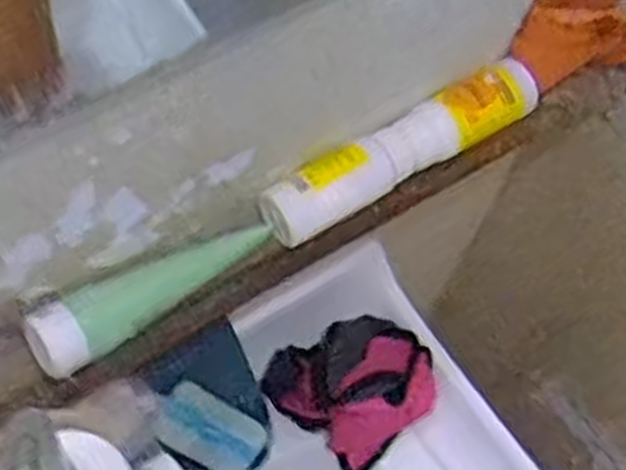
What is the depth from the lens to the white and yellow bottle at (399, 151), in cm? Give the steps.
Edges: (269, 224), (532, 74)
Actual span parallel to the image plane: about 20.2 cm
Span in pixels = sqrt((532 - 269)^2 + (224 - 74)^2) = 303 px
Focal length: about 970 px
Depth = focal length * actual span / span in pixels = 970 * 20.2 / 303 = 64.7 cm
